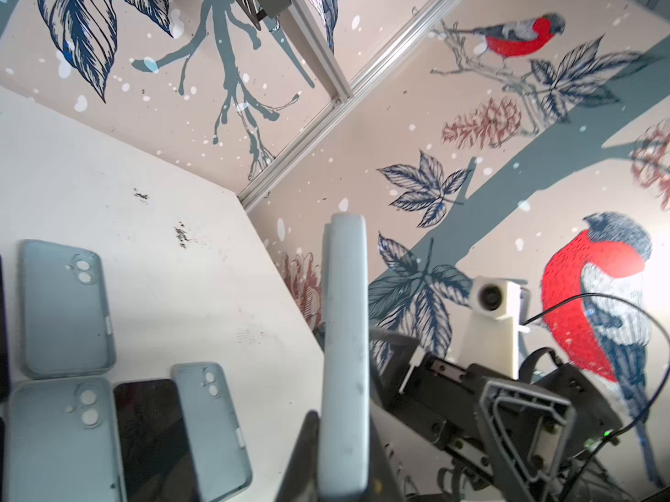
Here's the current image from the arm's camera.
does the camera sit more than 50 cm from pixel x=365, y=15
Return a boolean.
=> True
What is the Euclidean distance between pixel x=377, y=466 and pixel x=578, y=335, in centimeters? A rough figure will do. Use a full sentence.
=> Going straight from pixel x=377, y=466 to pixel x=578, y=335 covers 71 cm.
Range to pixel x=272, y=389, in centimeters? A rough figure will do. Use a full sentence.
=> Looking through the camera, pixel x=272, y=389 is about 52 cm away.
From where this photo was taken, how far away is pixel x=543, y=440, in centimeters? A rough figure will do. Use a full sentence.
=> In camera coordinates, pixel x=543, y=440 has a depth of 19 cm.
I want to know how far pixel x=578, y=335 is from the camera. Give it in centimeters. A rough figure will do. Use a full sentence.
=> From the viewpoint of this photo, pixel x=578, y=335 is 60 cm away.
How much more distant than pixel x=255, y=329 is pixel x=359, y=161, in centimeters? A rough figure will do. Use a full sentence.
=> Taking pixel x=255, y=329 as the reference, pixel x=359, y=161 is farther away by 24 cm.
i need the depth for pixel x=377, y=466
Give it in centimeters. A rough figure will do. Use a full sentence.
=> The range from the camera to pixel x=377, y=466 is 7 cm.
